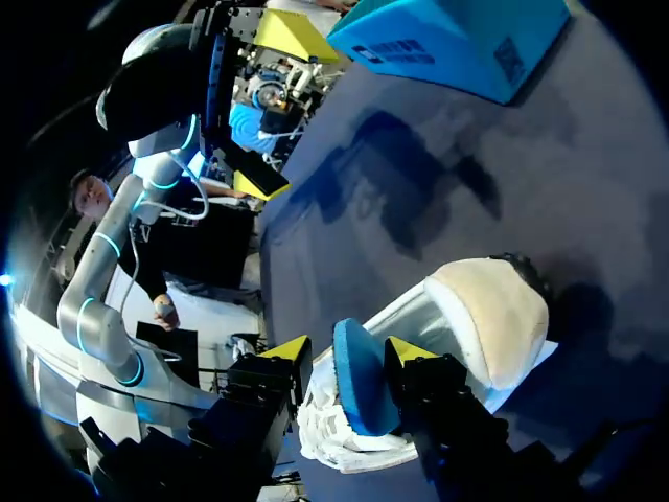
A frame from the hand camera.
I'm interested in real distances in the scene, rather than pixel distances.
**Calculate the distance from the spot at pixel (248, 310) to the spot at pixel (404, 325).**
346.8 centimeters.

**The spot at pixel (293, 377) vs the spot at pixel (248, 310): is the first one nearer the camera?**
Yes.

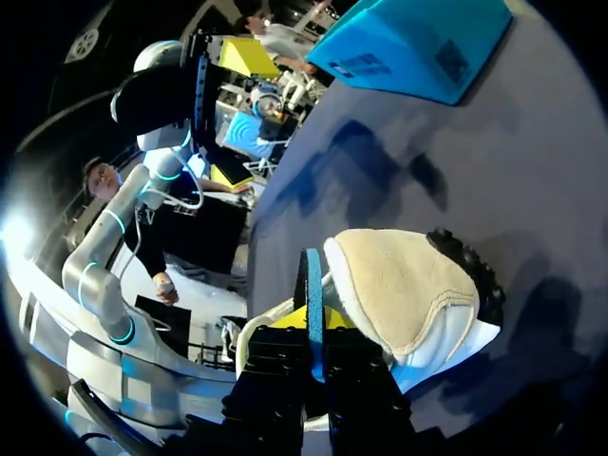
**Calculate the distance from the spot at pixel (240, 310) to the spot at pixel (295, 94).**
347.3 centimeters.

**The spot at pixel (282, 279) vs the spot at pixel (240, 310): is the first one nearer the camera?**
Yes.

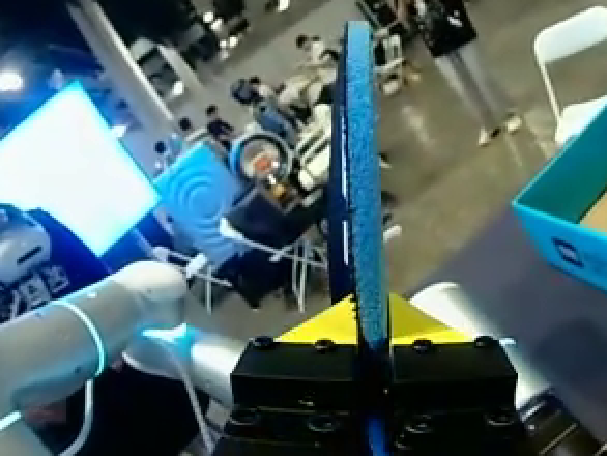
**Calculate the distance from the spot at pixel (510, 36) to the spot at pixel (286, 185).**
345.4 centimeters.

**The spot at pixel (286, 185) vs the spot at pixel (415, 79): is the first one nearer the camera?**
Yes.

